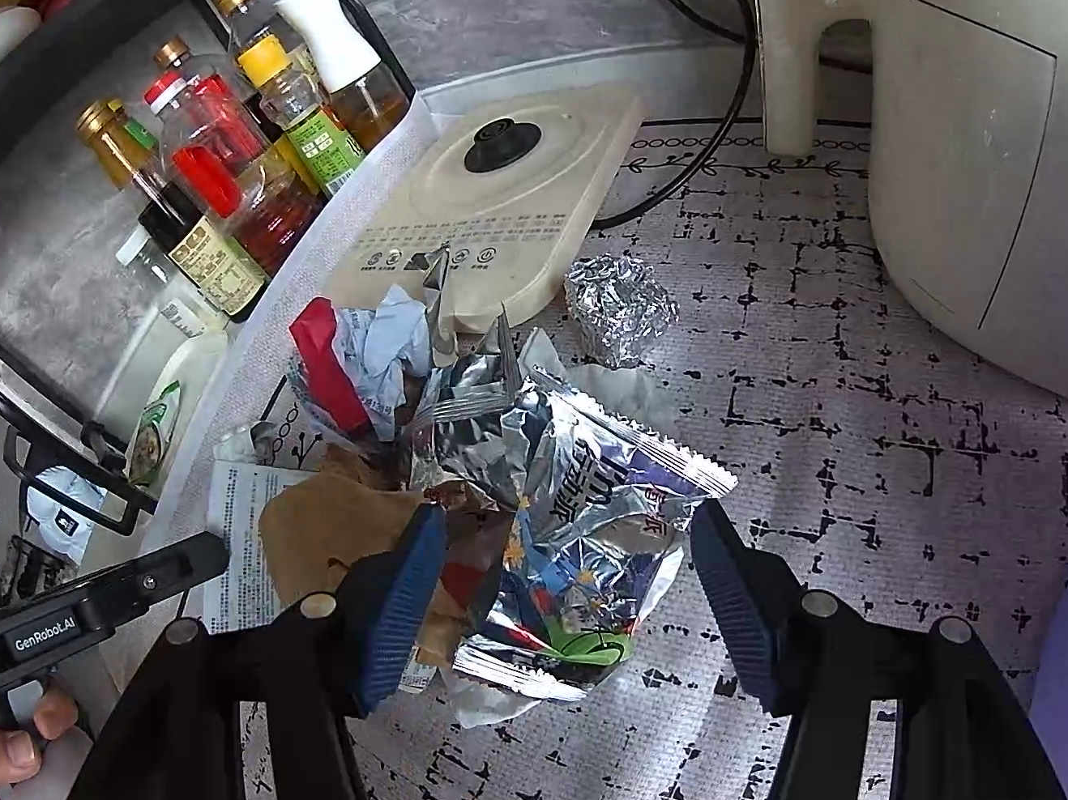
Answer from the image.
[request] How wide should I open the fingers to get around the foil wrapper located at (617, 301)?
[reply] roughly 0.040 meters
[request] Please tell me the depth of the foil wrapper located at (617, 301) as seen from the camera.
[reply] roughly 0.197 meters
